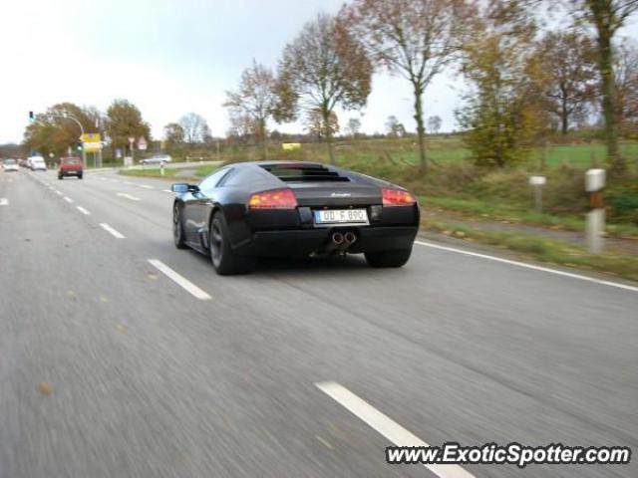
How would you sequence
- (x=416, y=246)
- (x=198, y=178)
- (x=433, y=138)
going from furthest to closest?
(x=198, y=178) > (x=433, y=138) > (x=416, y=246)

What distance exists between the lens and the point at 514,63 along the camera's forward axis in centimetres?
1575

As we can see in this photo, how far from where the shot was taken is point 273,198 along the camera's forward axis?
6.33 meters

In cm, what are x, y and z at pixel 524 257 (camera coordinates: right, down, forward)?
(264, 24, 847)

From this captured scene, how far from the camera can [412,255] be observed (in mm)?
8531

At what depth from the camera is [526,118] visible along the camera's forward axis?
53.2 feet

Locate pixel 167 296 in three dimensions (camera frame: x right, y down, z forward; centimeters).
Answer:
(-137, 52, 597)

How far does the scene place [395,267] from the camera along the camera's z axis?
294 inches

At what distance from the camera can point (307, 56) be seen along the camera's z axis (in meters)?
24.0

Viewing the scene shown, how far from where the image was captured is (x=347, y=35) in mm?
18641

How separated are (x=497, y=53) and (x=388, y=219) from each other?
10681 mm

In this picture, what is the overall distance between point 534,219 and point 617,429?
949cm

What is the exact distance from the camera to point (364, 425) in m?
3.03

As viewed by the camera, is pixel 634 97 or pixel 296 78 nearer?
pixel 634 97

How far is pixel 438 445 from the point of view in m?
2.83

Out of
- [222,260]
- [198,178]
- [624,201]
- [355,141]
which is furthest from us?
[198,178]

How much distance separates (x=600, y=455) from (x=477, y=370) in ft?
3.71

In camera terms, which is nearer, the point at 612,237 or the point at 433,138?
the point at 612,237

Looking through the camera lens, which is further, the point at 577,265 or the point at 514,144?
the point at 514,144

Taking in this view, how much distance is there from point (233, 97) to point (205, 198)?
27.7 meters

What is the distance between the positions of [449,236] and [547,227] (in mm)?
1954

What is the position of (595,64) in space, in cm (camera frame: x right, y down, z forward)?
(559, -354, 1334)

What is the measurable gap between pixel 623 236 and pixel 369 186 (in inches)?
215
